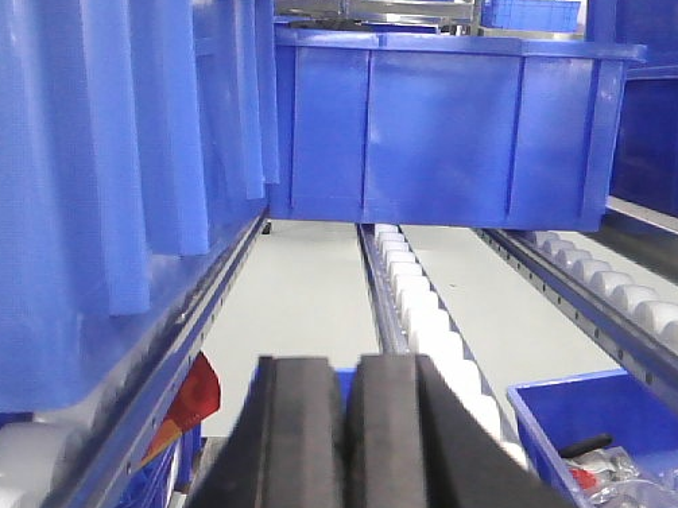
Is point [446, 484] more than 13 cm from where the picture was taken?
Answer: no
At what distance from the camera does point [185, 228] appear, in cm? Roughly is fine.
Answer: 27
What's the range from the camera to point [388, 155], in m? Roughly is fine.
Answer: 0.62
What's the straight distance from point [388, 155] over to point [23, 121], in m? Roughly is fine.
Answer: 0.47
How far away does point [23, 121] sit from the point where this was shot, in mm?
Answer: 177
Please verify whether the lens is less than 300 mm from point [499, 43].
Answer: no
